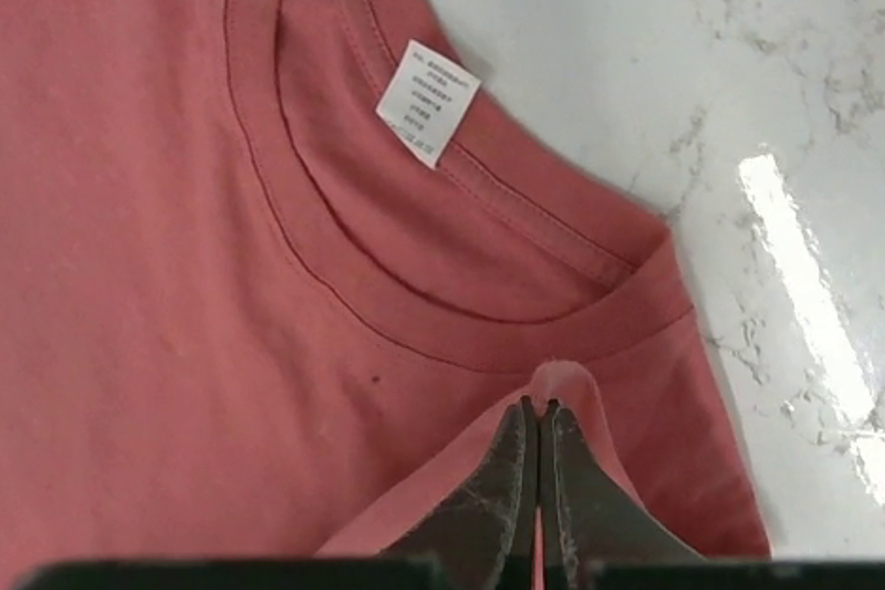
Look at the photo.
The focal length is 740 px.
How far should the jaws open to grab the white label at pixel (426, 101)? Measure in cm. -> About 2.6 cm across.
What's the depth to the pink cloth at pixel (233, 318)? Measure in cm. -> I'd estimate 27.9 cm.
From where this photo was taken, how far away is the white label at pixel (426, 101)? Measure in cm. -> Its depth is about 24.1 cm.
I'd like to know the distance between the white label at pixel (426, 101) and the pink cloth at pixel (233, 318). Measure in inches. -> ~4.5 in
